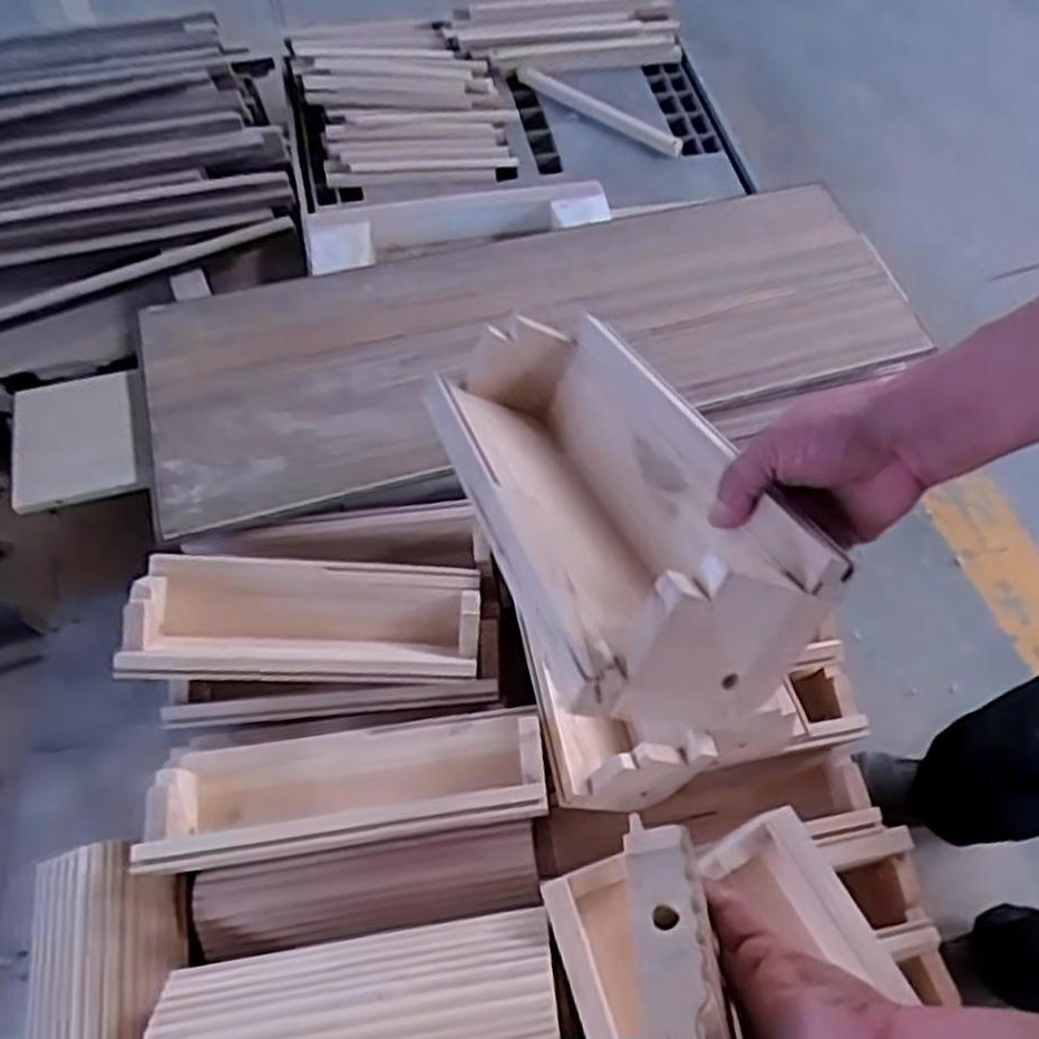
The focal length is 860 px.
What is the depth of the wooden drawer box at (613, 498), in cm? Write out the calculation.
Endpoints: (434, 375), (771, 695)
Physical size: about 30.3 cm
Size in pixels = sqrt((771 - 434)^2 + (695 - 375)^2) = 465 px
Depth = focal length * physical size / size in pixels = 860 * 30.3 / 465 = 56.0 cm
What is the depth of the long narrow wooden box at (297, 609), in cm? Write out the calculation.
Endpoints: (123, 614), (479, 627)
Physical size: about 40.7 cm
Size in pixels = sqrt((479 - 123)^2 + (627 - 614)^2) = 356 px
Depth = focal length * physical size / size in pixels = 860 * 40.7 / 356 = 98.3 cm
